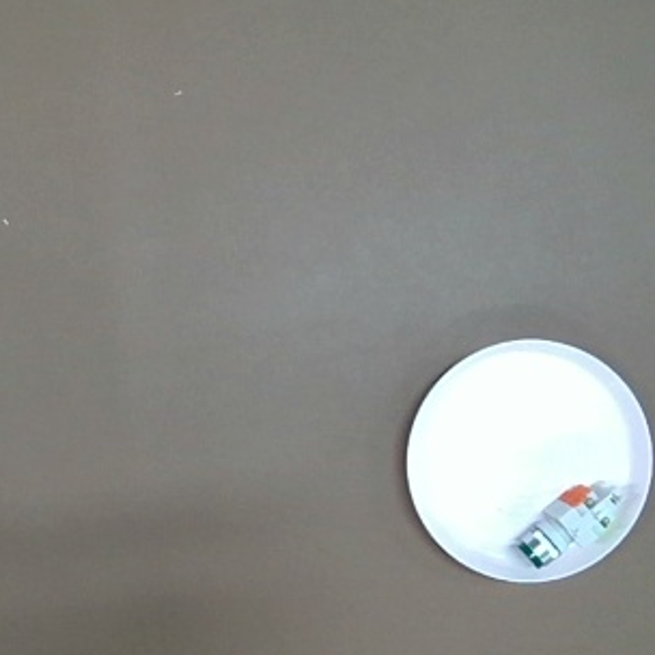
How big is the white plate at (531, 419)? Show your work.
Actual size ≈ 18.3 cm
Edge pixels: (408, 461), (651, 461)
Size in pixels = 651 − 408 = 243 px
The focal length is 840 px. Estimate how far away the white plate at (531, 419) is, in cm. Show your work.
Depth = focal length × actual size / size in pixels = 840 × 18.3 / 243 = 63.3 cm
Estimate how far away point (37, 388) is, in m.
0.66
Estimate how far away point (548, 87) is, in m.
0.63
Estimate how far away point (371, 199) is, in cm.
64.1
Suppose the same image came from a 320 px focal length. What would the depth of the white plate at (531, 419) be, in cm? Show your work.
Depth = focal length × actual size / size in pixels = 320 × 18.3 / 243 = 24.1 cm
